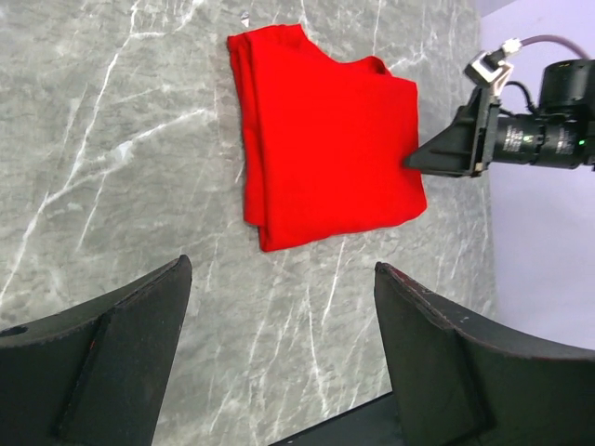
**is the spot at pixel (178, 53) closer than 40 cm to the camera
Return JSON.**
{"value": true}

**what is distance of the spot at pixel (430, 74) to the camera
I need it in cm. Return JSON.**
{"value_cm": 61.1}

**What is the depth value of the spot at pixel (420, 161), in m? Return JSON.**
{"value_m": 0.449}

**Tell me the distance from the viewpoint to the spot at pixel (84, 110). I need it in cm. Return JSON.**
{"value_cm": 26.0}

